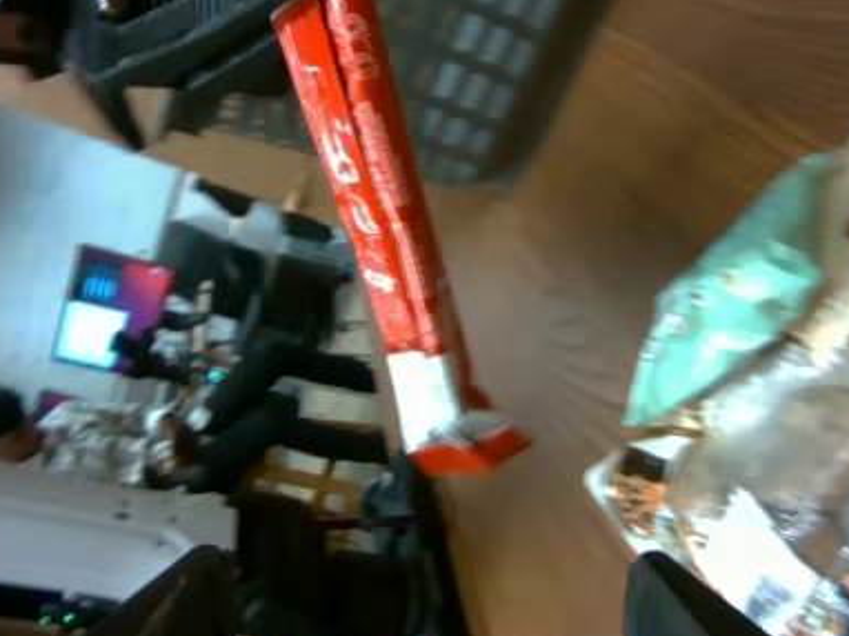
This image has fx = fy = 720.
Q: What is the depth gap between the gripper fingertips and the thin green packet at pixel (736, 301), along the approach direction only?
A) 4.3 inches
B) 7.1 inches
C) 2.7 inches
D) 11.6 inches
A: B
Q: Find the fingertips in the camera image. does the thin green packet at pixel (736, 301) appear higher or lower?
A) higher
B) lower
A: A
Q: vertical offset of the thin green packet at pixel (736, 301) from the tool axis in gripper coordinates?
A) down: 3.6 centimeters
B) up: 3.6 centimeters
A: A
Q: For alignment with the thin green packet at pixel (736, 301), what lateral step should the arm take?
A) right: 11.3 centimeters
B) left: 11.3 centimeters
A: A
